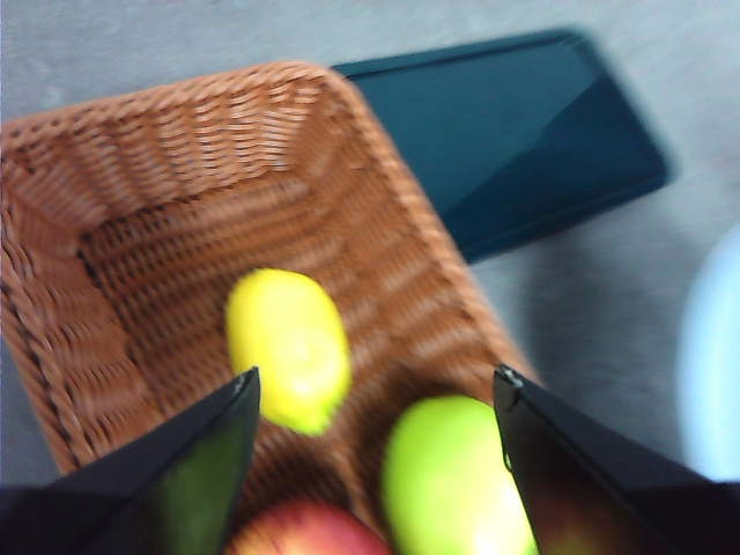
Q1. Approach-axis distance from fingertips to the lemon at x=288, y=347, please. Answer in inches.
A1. ~3.8 inches

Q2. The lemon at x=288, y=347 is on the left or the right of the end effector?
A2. left

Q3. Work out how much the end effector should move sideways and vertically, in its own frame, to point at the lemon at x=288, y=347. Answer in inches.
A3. 1.6 inches to the left, 1.6 inches down

